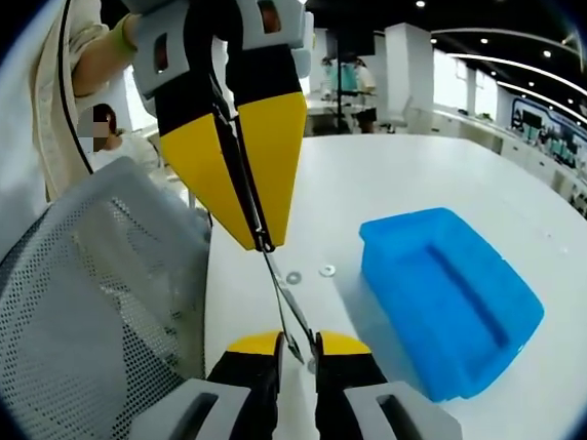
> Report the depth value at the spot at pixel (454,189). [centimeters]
34.9 cm
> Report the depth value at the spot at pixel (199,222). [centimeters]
28.3 cm
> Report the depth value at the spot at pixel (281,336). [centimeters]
9.3 cm
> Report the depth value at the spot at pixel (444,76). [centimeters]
323.3 cm
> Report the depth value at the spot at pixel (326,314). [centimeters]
17.3 cm
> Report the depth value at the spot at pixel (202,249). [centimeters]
25.7 cm
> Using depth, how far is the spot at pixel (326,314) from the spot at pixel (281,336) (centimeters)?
9.0 cm
